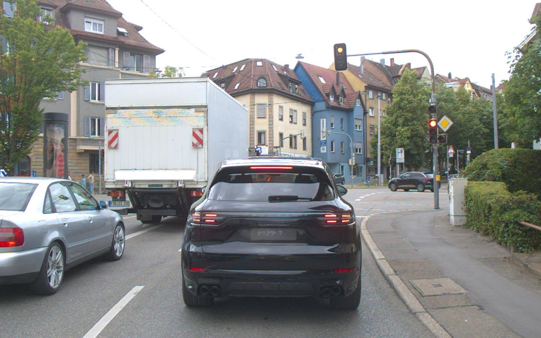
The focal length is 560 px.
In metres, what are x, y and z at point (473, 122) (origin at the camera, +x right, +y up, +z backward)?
(24.90, 5.41, -69.06)

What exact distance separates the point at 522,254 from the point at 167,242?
6779 mm

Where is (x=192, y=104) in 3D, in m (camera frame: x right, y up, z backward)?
(-1.84, 1.44, -13.20)

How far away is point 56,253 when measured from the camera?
6798 mm

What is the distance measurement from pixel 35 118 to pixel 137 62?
32518 millimetres

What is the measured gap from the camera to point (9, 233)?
240 inches

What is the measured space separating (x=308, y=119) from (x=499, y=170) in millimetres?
63063

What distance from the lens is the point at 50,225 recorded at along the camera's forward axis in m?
6.77

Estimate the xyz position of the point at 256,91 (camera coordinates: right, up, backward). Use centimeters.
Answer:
(-176, 909, -6882)

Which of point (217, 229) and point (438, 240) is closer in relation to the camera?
point (217, 229)

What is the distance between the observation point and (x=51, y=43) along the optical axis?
29.0 meters

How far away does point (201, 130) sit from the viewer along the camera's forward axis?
516 inches

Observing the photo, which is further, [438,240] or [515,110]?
[515,110]

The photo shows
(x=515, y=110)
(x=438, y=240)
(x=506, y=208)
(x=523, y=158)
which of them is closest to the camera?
(x=506, y=208)

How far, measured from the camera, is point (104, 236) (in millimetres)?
8568

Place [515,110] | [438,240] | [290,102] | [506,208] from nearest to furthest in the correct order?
[506,208]
[438,240]
[515,110]
[290,102]

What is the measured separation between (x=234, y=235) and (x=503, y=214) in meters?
5.53

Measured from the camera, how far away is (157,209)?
13850 millimetres

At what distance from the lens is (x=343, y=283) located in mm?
5542

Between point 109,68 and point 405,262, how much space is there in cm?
4993

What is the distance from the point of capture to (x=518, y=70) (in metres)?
16.5

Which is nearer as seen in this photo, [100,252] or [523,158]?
[100,252]

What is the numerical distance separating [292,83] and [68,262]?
225ft
